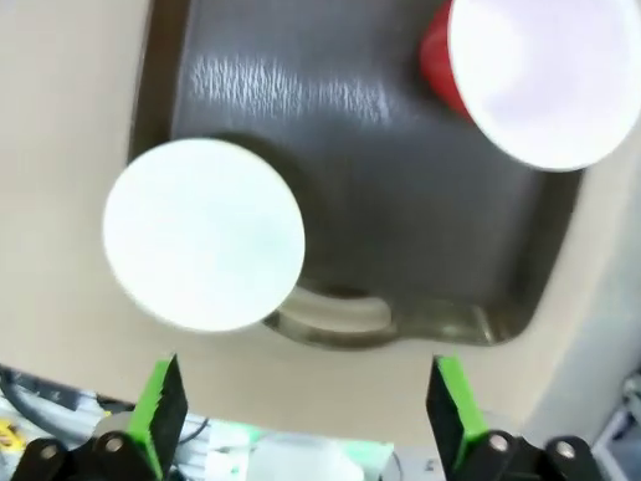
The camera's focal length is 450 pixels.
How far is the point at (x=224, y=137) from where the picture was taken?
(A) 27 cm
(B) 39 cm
(A)
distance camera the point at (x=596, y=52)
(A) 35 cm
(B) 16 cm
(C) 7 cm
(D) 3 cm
(B)
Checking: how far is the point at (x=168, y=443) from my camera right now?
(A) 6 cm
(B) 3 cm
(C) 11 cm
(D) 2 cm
(C)
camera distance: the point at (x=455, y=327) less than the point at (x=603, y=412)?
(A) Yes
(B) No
(A)
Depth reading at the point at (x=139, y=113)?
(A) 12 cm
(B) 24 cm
(B)
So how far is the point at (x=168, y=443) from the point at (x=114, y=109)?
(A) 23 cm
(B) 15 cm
(A)
